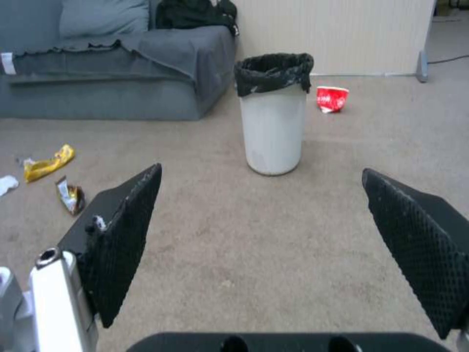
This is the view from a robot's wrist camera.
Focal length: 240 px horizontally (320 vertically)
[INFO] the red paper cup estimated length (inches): 5.3
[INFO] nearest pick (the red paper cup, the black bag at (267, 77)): black bag
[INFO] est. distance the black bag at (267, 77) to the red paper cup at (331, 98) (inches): 24.8
